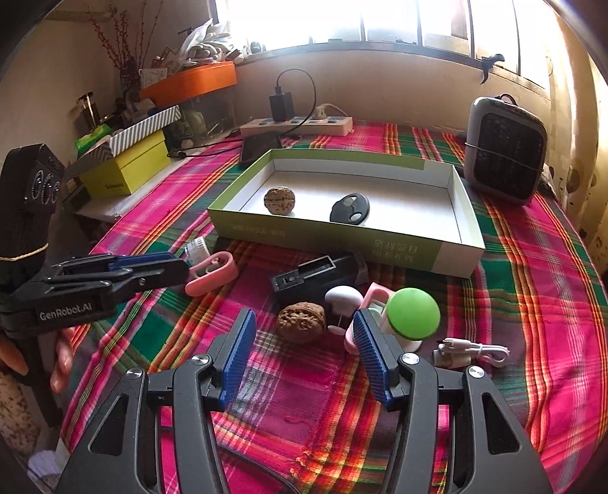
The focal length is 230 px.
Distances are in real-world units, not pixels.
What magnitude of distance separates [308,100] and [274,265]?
54.2 cm

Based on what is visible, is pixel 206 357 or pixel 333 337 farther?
pixel 333 337

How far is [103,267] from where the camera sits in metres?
0.14

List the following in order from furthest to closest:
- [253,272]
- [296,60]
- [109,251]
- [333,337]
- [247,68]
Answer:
[247,68] > [296,60] > [109,251] > [253,272] > [333,337]

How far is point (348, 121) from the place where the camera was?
16.43 inches

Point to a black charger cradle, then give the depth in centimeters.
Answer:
[315,281], 15.4 centimeters

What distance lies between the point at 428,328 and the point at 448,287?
6.8 centimetres

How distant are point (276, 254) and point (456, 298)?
0.15 meters

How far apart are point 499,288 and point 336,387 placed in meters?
0.16

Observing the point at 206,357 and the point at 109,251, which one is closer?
the point at 206,357

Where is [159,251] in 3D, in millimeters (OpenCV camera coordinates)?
(-164, -4, 231)

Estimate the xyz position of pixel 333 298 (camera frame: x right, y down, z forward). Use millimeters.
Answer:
(19, 27, 145)

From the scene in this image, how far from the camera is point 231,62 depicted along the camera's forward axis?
45.4 cm

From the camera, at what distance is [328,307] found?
0.499 feet

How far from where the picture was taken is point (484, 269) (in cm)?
16.0

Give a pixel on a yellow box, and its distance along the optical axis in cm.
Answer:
(125,171), 35.2 cm

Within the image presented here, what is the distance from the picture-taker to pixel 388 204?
23.6 centimetres

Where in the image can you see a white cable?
(471, 352)

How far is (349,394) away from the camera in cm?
11.7

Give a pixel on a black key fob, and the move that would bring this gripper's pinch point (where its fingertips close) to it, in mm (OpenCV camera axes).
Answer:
[350, 208], offset (42, -79, 78)

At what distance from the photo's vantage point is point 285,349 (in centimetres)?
14.2

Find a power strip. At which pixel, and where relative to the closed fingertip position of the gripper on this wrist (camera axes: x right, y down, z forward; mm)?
[326, 128], offset (47, -289, 287)

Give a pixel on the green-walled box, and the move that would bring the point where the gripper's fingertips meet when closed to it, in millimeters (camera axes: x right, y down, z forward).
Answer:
(334, 238), offset (24, -49, 48)
